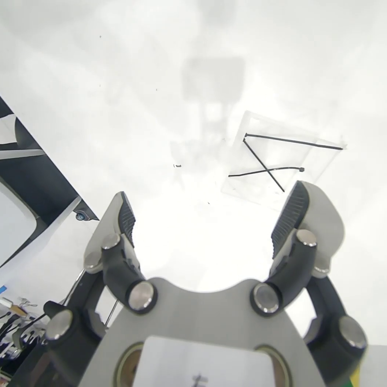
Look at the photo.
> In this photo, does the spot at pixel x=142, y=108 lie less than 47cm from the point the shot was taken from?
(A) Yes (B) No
A
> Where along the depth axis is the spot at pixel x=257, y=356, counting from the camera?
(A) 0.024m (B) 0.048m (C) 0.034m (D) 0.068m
B
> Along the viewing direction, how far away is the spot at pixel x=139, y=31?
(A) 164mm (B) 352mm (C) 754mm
A
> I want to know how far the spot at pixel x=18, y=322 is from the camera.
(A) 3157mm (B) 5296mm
A
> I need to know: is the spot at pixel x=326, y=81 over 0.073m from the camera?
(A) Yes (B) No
A
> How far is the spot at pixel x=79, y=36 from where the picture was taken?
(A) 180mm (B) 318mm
A
